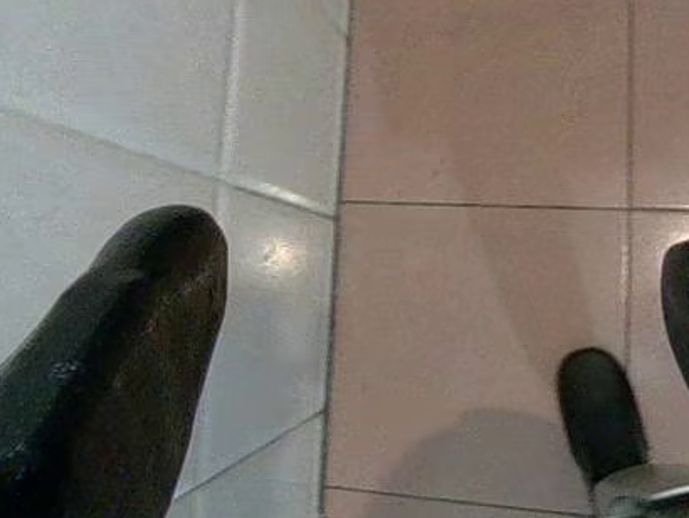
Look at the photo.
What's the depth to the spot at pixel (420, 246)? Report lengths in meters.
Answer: 0.680 m
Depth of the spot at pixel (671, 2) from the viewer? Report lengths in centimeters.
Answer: 62.3 cm
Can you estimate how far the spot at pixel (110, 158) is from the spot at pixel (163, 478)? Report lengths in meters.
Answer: 0.261 m
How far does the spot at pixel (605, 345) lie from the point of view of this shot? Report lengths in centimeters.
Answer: 63.1 cm
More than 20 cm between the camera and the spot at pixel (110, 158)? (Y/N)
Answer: Y
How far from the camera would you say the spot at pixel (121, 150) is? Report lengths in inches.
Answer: 12.9 in
